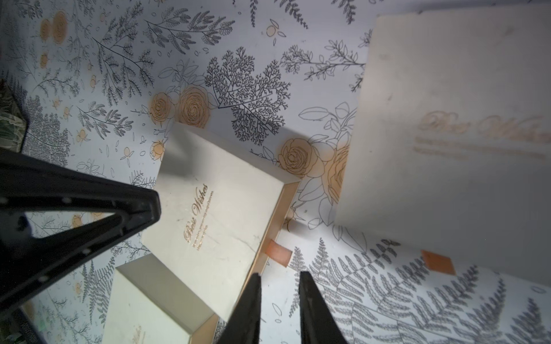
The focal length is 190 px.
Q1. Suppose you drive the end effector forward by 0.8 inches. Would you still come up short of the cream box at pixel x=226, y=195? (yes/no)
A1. yes

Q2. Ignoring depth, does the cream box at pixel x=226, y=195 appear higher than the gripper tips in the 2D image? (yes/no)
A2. yes

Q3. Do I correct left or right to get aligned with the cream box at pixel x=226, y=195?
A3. left

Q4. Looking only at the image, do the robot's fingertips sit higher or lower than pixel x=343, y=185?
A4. lower

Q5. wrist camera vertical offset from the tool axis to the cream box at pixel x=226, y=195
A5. up by 0.9 inches

